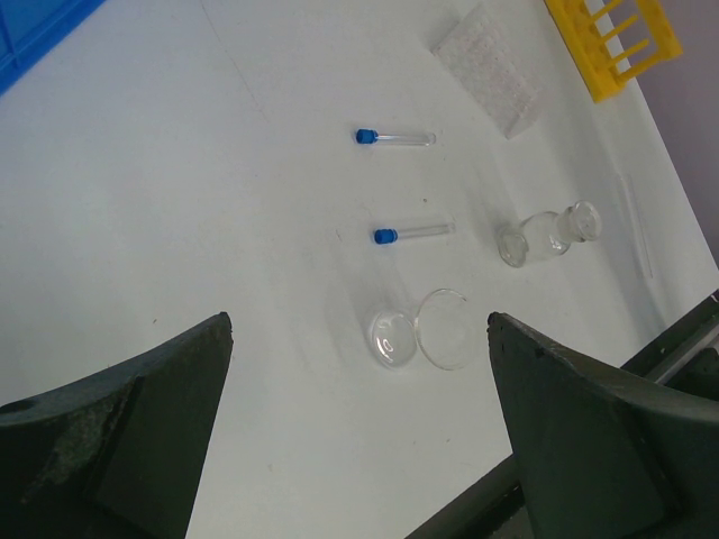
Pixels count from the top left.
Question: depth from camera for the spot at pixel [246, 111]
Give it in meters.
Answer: 0.350 m

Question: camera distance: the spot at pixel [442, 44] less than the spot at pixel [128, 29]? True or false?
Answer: False

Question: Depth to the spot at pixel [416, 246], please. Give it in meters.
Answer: 0.403 m

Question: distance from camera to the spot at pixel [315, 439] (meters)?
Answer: 0.316 m

